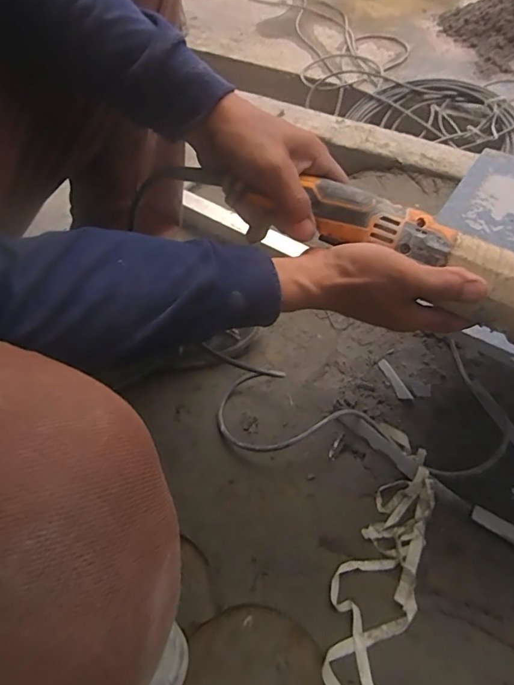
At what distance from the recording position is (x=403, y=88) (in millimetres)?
1302

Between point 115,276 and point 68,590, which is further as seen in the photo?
point 115,276

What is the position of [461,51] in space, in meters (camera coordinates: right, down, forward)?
(0.709, -1.015, 1.577)

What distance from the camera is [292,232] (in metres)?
0.38

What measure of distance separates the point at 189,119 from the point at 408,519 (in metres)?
0.50

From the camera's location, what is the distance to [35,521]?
0.359 feet

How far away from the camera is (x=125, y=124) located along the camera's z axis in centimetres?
47.9

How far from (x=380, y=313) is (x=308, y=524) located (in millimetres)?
295

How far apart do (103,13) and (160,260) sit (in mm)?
198

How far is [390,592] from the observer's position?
51.7cm

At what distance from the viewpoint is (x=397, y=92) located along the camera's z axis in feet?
4.28

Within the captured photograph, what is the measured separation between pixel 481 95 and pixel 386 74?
0.29 metres

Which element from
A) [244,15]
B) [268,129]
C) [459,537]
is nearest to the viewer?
[268,129]

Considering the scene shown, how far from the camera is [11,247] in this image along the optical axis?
0.28 m

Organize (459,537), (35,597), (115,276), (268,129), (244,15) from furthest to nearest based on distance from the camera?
(244,15) > (459,537) > (268,129) > (115,276) > (35,597)

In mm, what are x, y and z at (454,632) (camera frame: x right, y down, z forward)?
(202, 297, 496)

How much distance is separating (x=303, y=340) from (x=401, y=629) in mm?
393

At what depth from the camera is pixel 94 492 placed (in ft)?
0.39

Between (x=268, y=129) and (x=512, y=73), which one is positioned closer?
(x=268, y=129)

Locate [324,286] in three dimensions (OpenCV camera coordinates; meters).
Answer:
(0.052, -0.045, 0.360)

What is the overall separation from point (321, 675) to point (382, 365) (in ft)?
1.29

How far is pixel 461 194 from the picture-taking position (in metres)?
0.64

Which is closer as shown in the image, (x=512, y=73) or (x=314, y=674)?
(x=314, y=674)
